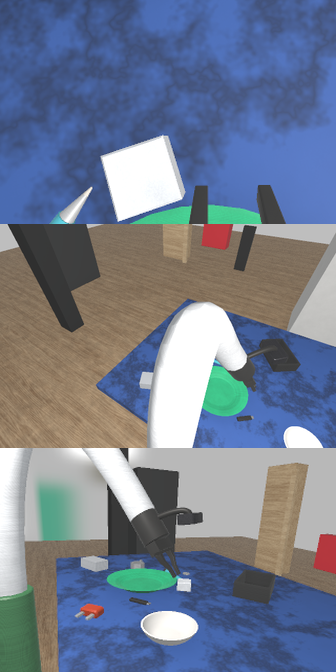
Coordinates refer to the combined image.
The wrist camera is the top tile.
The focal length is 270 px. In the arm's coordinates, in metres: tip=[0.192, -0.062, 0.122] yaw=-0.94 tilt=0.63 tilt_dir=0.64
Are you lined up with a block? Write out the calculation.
Block: pixel (143, 177)
Spot straight below the gripper: (225, 178)
Error right in the image: about -0.043 m
Error up in the image: about 0.004 m
Image right, in the arm's axes = (cos(yaw), sin(yaw)) = (cos(-0.94), sin(-0.94)) = (0.590, -0.808)
Image up, in the arm's axes = (-sin(yaw), cos(yaw)) = (0.808, 0.590)
Move = error right * image right + error up * image up = -0.043 * (0.590, -0.808) + 0.004 * (0.808, 0.590) = (-0.022, 0.037) m
Target = tip + move = (0.192, -0.062) + (-0.022, 0.037) = (0.170, -0.025) m
Distance to move = sqrt((-0.022)^2 + 0.037^2) = 0.043 m
Lined up (within 0.02 m)? 0.043 >= 0.02, so no
